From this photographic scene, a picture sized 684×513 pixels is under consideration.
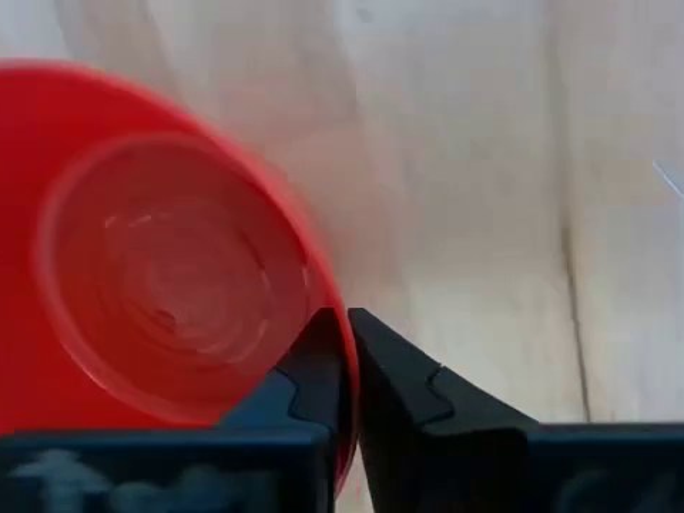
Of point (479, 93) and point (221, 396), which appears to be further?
point (221, 396)

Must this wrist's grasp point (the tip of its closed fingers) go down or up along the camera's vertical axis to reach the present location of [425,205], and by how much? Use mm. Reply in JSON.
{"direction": "up", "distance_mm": 30}

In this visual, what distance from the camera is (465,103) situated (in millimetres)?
103

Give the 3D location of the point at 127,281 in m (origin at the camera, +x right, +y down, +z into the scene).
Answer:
(-0.060, 0.007, 0.126)

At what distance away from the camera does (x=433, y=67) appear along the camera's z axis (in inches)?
3.98

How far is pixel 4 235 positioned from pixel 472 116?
11.9 cm

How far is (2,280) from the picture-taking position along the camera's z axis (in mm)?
116

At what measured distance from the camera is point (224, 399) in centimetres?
12.7

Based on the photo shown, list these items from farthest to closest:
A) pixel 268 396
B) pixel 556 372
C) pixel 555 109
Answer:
pixel 556 372
pixel 555 109
pixel 268 396

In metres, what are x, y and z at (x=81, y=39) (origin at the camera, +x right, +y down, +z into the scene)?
(-0.066, -0.055, 0.112)

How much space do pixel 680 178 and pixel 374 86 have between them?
6.7 cm

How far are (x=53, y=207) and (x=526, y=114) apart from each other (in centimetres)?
11.9

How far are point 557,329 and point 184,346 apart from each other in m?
0.098

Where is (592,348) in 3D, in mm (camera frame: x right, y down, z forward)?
(61, 22, 117)

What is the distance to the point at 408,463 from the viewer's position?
6.7 cm

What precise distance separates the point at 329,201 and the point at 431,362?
0.168ft

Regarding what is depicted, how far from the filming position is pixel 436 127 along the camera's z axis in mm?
105

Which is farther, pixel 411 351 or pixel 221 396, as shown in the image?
pixel 221 396

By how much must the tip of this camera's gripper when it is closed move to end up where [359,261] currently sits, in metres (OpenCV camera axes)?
(0.002, -0.017, 0.009)

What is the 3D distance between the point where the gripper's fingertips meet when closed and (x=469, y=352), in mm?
33

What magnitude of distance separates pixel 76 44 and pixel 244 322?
8.4 cm

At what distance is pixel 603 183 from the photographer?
10.4cm

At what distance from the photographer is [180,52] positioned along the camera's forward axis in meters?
0.109

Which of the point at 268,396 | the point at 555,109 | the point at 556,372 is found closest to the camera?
the point at 268,396

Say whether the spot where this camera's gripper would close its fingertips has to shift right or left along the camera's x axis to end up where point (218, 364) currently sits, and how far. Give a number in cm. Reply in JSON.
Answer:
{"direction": "left", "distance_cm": 3.7}

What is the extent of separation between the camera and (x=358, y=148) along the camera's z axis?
10.9cm

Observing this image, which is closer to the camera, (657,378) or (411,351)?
(411,351)
